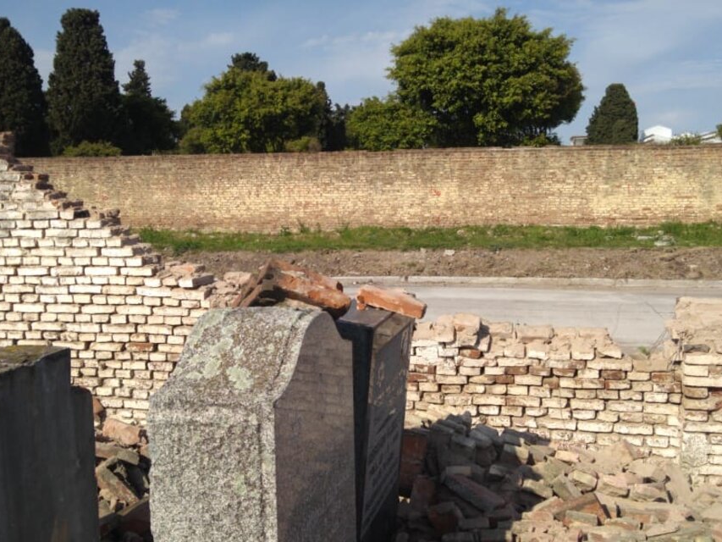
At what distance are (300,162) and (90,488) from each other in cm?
1720

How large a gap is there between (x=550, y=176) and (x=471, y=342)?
47.9ft

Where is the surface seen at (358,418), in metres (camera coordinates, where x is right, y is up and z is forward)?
(-0.01, -0.74, 3.75)

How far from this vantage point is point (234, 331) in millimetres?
2777

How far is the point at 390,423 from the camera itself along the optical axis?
4.30 meters

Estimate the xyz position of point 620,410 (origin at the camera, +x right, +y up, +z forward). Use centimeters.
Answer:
(202, -108, 583)

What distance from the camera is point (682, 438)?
559 cm

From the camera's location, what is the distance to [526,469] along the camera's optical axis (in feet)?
16.4

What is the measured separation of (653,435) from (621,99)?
39.8m

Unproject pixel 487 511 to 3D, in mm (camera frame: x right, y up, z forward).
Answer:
(755, -1427, 4447)

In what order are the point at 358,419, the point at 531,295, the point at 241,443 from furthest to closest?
1. the point at 531,295
2. the point at 358,419
3. the point at 241,443

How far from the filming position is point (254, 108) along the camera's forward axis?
34.7 m

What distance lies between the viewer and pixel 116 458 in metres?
5.13

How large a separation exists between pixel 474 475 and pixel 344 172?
53.0 ft

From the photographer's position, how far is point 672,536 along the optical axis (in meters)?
4.30

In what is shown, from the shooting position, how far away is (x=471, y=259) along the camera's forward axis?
1730 centimetres

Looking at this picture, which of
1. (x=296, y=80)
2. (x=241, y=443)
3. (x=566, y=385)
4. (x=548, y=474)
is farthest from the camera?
(x=296, y=80)

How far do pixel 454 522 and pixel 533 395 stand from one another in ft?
6.29

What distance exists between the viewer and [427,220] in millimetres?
20237

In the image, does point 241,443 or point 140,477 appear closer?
point 241,443

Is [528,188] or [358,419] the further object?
[528,188]

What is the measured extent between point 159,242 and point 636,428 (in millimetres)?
16434
